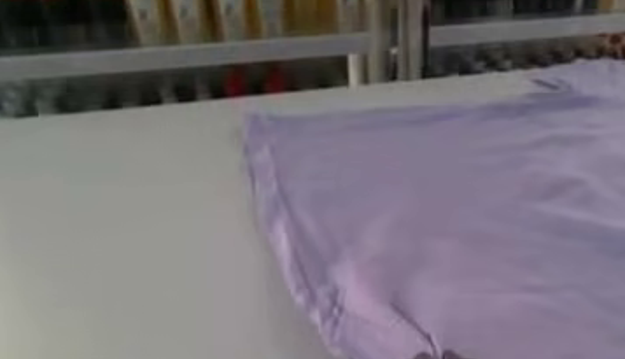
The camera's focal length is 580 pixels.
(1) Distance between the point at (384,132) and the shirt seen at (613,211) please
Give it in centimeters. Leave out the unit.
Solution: 21
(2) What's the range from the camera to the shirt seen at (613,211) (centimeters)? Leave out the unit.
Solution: 39
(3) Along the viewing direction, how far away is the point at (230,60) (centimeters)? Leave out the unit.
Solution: 112
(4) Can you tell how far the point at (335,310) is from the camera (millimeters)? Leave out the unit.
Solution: 319
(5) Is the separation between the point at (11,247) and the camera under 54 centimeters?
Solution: yes
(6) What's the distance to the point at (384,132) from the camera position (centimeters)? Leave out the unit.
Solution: 52
